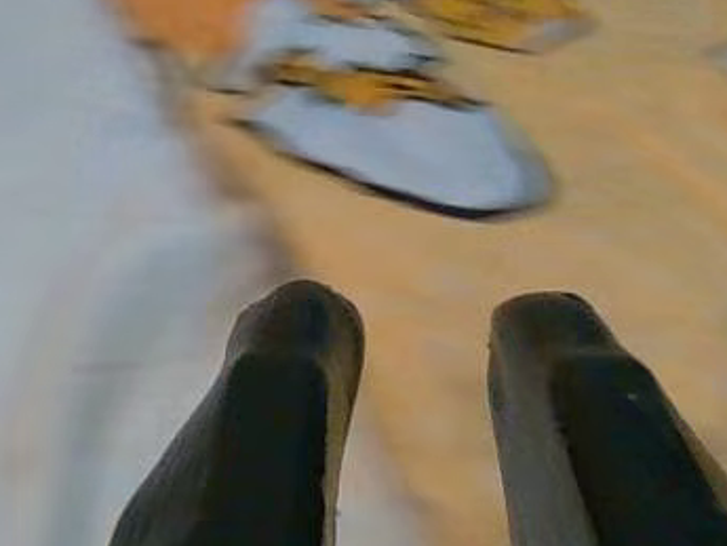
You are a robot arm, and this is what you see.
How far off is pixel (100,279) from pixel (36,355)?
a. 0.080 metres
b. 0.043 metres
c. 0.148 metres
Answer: b.
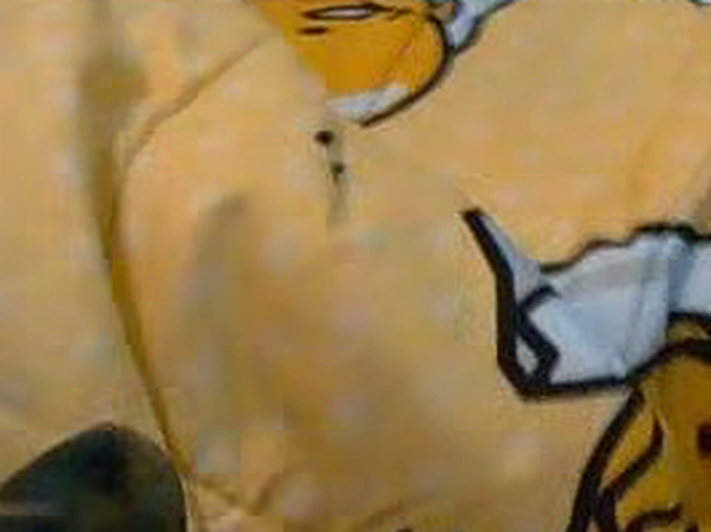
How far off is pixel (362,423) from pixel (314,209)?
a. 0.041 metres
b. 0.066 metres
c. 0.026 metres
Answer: b.
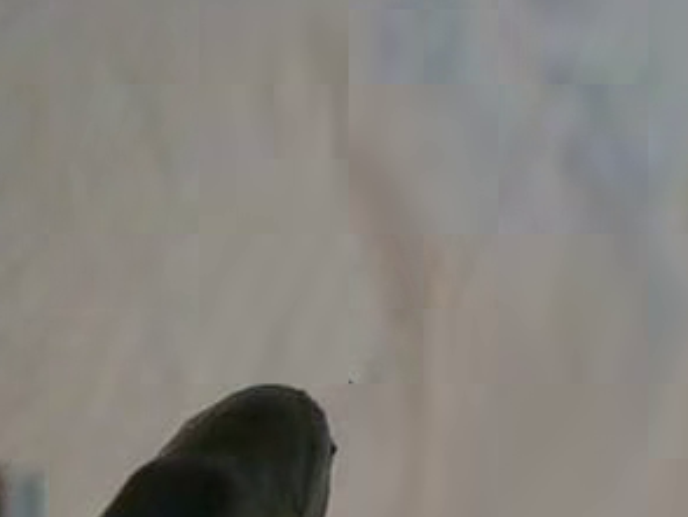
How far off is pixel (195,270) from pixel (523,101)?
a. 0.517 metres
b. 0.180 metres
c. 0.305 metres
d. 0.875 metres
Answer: b.
